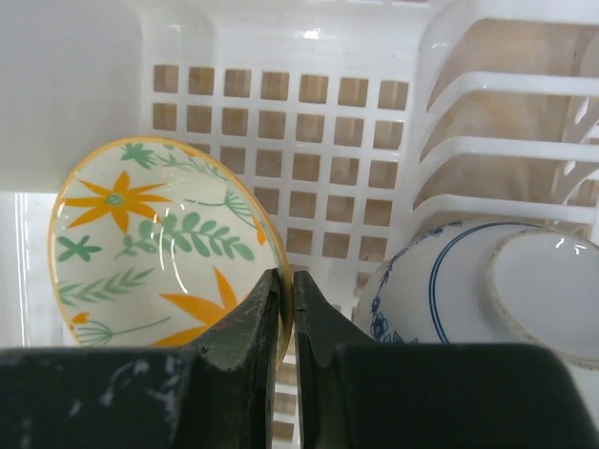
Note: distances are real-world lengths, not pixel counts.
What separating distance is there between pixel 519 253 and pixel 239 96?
14.7 cm

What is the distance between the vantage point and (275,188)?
19.9 cm

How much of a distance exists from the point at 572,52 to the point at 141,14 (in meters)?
0.214

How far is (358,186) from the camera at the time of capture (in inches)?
7.64

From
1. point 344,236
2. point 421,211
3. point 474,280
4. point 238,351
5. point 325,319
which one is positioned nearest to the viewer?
point 238,351

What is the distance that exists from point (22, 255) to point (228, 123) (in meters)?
0.158

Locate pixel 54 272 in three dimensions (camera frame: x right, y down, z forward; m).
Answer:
(-0.113, 0.022, 0.171)

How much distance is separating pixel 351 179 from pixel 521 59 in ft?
0.337

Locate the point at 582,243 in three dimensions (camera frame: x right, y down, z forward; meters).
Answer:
(0.094, 0.006, 0.124)

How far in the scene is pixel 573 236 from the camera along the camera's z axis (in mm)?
126

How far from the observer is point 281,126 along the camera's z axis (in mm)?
193

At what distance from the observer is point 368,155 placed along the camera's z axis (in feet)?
0.627

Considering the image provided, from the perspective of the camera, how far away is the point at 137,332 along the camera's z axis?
181 millimetres

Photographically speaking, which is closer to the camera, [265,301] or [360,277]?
[265,301]

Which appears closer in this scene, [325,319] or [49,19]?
[325,319]

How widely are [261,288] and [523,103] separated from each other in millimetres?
165

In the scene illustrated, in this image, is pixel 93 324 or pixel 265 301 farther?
pixel 93 324

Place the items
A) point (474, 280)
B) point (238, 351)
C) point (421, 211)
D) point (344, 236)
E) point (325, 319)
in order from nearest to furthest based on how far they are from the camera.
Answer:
point (238, 351), point (325, 319), point (474, 280), point (421, 211), point (344, 236)

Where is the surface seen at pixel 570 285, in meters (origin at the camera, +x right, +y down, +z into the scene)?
(0.083, 0.019, 0.114)

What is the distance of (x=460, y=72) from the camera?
0.187 m

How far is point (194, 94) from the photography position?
19.6 cm

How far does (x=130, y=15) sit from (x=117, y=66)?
0.083 ft

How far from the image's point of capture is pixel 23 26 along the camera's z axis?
0.129 meters
